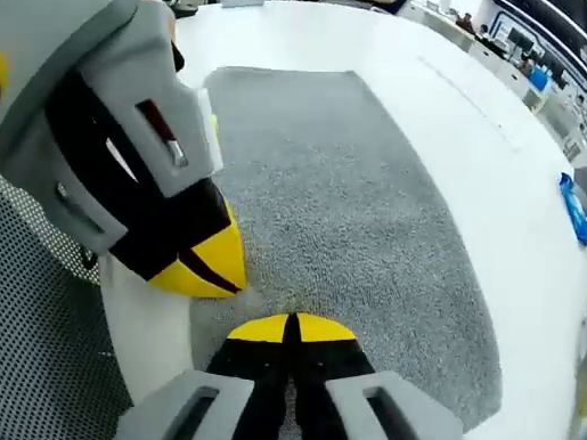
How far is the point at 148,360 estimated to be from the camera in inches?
3.99

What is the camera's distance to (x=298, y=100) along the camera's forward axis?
21.8 centimetres

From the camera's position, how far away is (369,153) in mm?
193

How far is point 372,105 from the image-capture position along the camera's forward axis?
0.766ft

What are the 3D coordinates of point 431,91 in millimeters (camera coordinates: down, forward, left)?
(-196, 291, -218)

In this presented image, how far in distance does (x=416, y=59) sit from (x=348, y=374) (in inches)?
21.23

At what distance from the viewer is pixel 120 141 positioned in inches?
2.36

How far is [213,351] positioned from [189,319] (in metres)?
0.022

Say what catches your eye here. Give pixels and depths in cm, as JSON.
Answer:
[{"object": "towel", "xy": [351, 216], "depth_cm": 15.8}, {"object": "white worktop", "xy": [477, 135], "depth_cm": 25.5}]

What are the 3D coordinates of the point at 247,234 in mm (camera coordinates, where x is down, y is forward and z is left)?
(9, 145, 28)

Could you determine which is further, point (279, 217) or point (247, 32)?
point (247, 32)

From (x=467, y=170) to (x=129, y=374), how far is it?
34.1 centimetres

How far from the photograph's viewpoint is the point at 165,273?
0.321 feet

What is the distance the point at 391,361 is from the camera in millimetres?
110

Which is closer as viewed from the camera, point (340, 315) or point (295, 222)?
point (340, 315)

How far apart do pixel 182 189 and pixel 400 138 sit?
0.684 ft

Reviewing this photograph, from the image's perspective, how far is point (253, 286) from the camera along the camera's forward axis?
0.429 ft

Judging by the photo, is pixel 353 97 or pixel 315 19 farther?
pixel 315 19
